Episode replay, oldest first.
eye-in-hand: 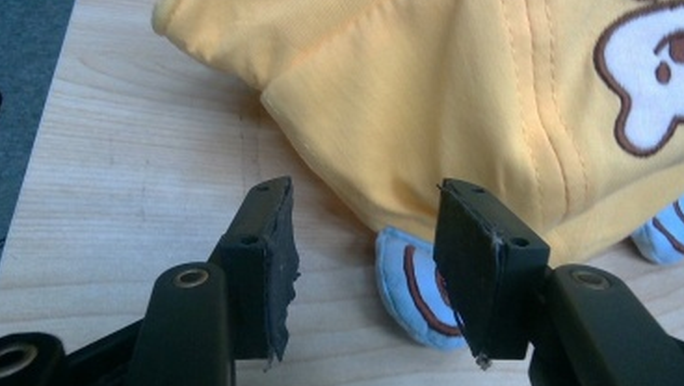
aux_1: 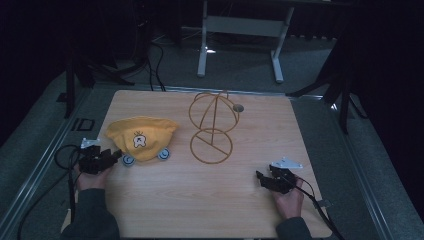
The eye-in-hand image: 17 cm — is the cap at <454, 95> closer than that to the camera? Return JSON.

{"answer": true}

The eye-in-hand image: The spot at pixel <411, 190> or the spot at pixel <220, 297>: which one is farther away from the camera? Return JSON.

{"answer": "spot at pixel <411, 190>"}

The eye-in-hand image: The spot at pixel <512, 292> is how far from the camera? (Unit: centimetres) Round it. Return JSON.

{"answer_cm": 8}

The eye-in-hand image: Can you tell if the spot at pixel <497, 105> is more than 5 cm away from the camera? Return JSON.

{"answer": true}

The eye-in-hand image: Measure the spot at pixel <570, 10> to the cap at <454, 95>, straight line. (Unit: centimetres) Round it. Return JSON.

{"answer_cm": 4}

